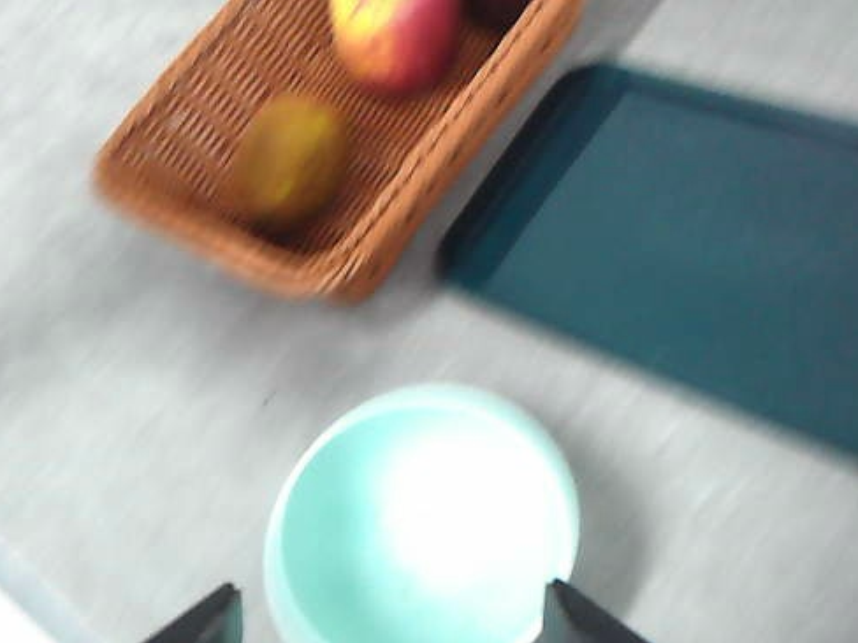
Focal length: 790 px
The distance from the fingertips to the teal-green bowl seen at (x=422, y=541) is 0.238 meters.
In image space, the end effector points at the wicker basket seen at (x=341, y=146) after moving up.
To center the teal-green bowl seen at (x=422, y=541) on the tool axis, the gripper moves 0.015 meters right and 0.111 meters down.
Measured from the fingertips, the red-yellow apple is 0.368 meters away.
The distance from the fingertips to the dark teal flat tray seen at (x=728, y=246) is 0.311 meters.
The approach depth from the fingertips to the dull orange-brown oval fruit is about 0.333 meters.
